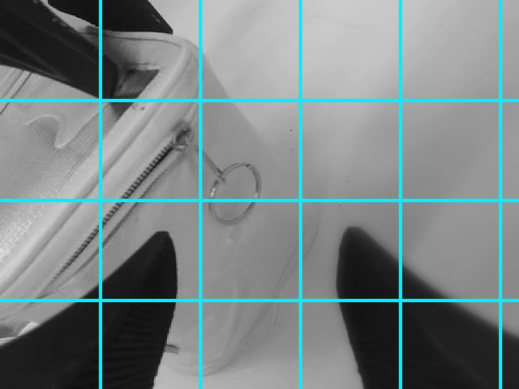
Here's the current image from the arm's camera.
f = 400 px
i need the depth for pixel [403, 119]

about 266 millimetres

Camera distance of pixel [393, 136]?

about 263 millimetres

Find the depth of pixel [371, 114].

about 279 millimetres

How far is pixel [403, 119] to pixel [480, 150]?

about 52 millimetres

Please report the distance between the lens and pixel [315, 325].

about 221 millimetres

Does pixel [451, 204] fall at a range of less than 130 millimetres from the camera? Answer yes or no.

no

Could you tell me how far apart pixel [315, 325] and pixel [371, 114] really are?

about 147 millimetres

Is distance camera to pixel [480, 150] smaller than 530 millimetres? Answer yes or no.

yes

